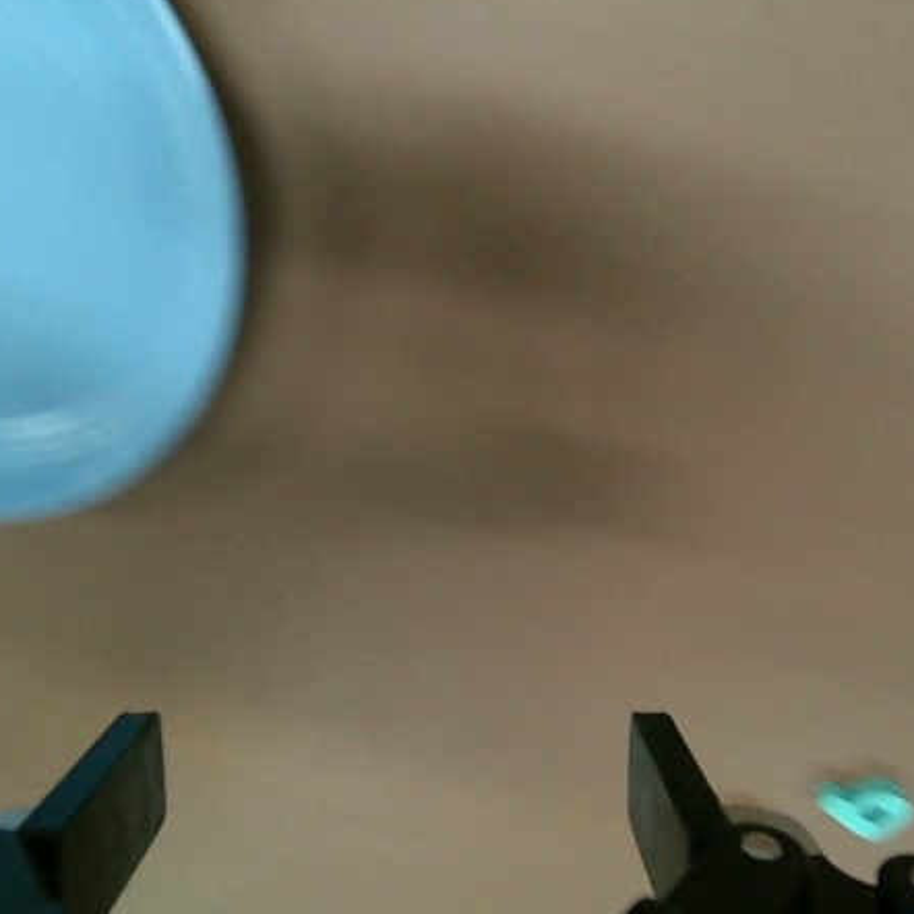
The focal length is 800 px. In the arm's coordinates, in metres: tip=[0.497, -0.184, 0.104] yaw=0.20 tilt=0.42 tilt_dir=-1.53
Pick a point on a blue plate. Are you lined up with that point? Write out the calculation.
Blue plate: pixel (13, 230)
Where the gripper would land: (438, 457)
Error right in the picture ≈ -0.120 m
Error up in the picture ≈ 0.075 m
Picture right, in the arm's axes = (cos(yaw), sin(yaw)) = (cos(0.20), sin(0.20)) = (0.980, 0.199)
Picture up, in the arm's axes = (-sin(yaw), cos(yaw)) = (-0.199, 0.980)
Move = error right × picture right + error up × picture up = -0.120 × (0.980, 0.199) + 0.075 × (-0.199, 0.980) = (-0.133, 0.050) m
New position = tip + move = (0.497, -0.184) + (-0.133, 0.050) = (0.364, -0.134) m
Distance to move = √((-0.133)² + 0.050²) = 0.142 m
Lined up (within 0.02 m)? 0.142 ≥ 0.02, so no
